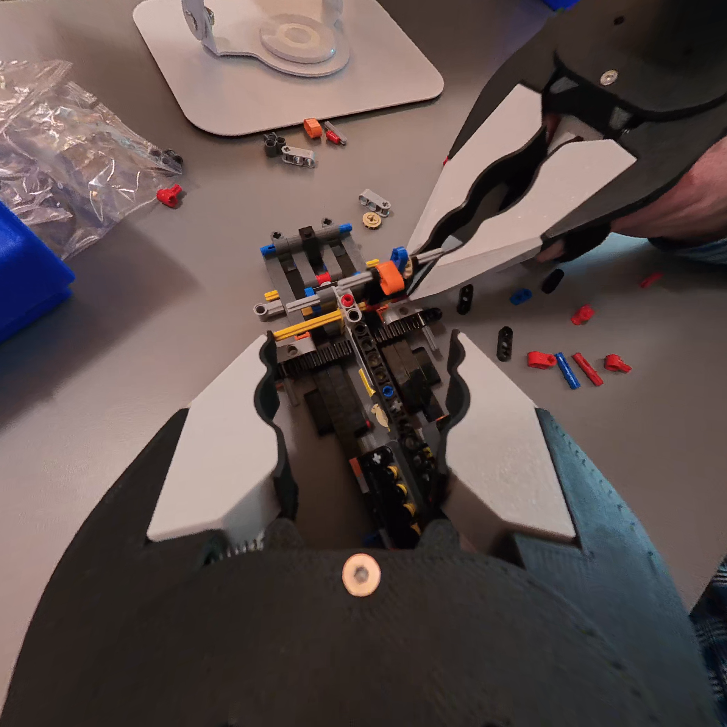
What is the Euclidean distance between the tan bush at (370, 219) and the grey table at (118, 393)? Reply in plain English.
The distance of the tan bush at (370, 219) from the grey table at (118, 393) is about 18.0 centimeters.
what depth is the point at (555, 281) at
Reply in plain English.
The depth of the point at (555, 281) is 21.2 centimeters.
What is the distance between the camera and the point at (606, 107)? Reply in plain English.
As far as I can tell, the point at (606, 107) is 12.5 centimeters from the camera.
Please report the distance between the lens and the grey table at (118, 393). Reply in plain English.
In this image, the depth of the grey table at (118, 393) is roughly 14.8 centimeters.
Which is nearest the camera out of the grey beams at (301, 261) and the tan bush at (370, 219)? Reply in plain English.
Looking at the grey beams at (301, 261) and the tan bush at (370, 219), the camera sits closer to the grey beams.
